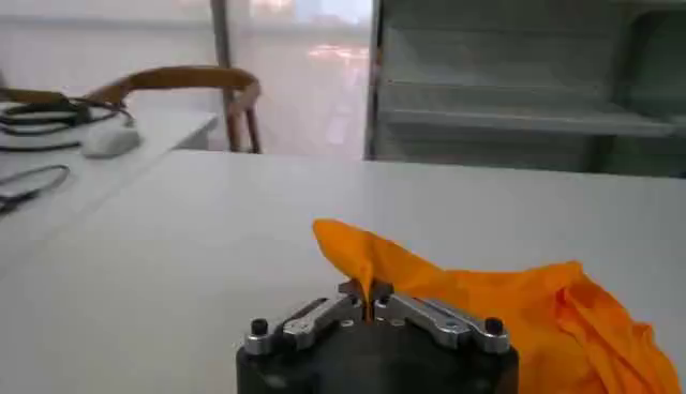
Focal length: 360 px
Camera-wise, the spot at (50,58) or the spot at (613,41), which is closer? Reply in plain English.
Of the spot at (50,58) and the spot at (613,41), the camera is closer to the spot at (613,41).
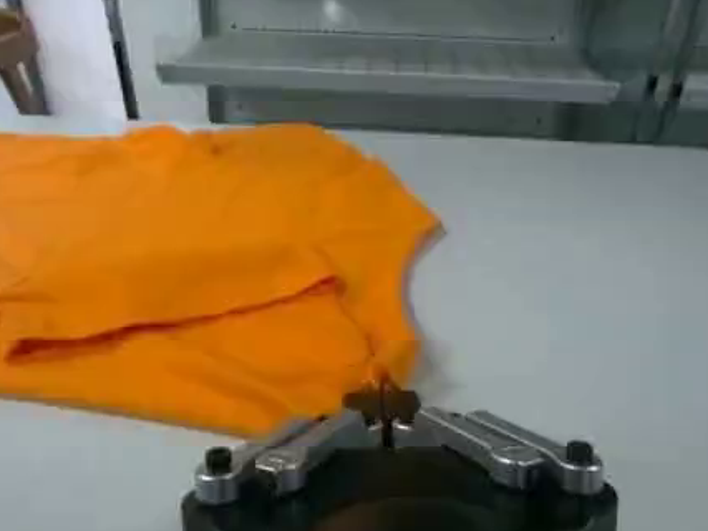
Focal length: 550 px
Camera-wise, the cloth at (131,267) or the spot at (436,55), which is closer? Reply in plain English.
Of the cloth at (131,267) and the spot at (436,55), the camera is closer to the cloth at (131,267).
